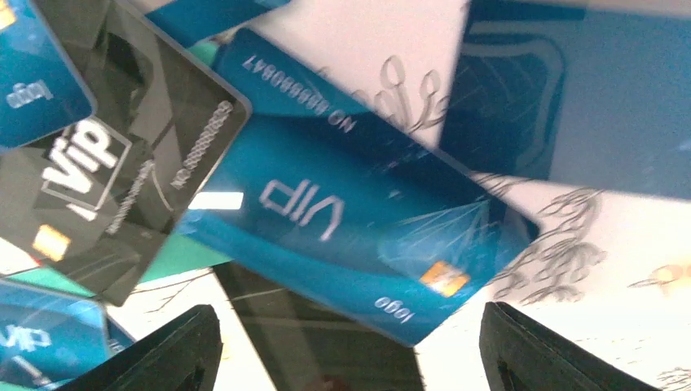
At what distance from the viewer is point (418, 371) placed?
118 millimetres

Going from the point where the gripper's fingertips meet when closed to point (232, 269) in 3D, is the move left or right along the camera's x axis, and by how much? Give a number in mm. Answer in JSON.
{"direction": "left", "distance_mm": 36}

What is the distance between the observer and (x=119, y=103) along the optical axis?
0.08 meters

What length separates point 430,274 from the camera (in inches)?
3.93

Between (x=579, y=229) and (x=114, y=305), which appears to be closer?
(x=579, y=229)

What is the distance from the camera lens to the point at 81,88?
0.08 metres

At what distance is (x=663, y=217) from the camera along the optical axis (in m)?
0.09

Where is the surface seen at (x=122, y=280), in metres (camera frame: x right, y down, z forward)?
(-0.072, 0.026, 0.111)

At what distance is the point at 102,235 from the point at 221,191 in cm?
4.2

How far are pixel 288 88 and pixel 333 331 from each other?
0.250 feet

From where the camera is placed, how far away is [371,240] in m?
0.10

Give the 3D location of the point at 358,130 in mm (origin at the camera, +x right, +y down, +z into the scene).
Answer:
(3, -16, 82)

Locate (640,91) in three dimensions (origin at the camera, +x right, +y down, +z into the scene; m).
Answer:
(0.063, -0.023, 0.074)

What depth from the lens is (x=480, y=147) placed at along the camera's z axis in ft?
0.27

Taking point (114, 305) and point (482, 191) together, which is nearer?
point (482, 191)

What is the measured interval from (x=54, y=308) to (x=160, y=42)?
0.10 m

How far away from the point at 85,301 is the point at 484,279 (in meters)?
0.13

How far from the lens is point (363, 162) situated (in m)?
0.09

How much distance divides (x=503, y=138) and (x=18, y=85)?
0.12 meters

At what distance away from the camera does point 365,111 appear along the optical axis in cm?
8.0

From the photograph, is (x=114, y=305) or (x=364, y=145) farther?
(x=114, y=305)

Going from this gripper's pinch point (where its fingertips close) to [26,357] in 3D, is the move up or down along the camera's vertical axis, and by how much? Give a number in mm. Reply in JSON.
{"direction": "down", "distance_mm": 26}

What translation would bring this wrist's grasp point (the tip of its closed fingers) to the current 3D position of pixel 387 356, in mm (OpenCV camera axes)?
(11, 18, 20)

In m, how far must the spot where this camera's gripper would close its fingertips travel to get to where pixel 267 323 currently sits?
0.03
